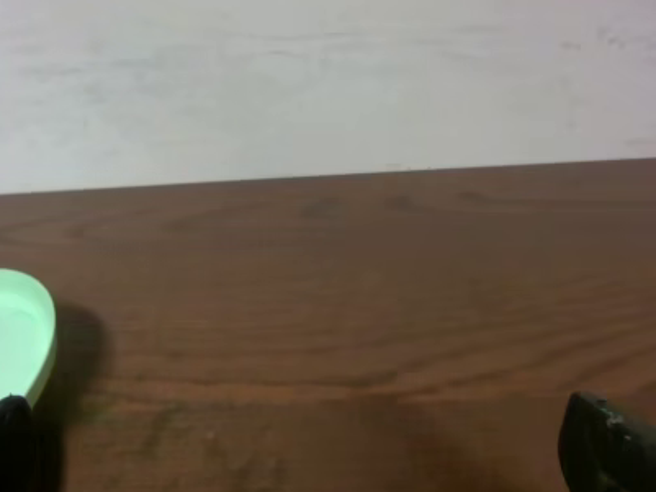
Prompt: Please tell me whether the spot at pixel <262, 100> or the spot at pixel <38, 347> is farther from the camera. Reply in plain English.
Response: Farther: the spot at pixel <262, 100>

Prompt: Which one is farther, camera-wise: the spot at pixel <54, 40> or the spot at pixel <512, 322>? Reply in plain English.
Response: I'd go with the spot at pixel <54, 40>.

Prompt: Looking at this photo, is the spot at pixel <615, 72> or the spot at pixel <589, 483> farther from where the picture was taken? Reply in plain English.
Response: The spot at pixel <615, 72>, by depth.

Prompt: Are the camera and the spot at pixel <193, 342> separated by more than 70cm? (yes/no)
Response: No.

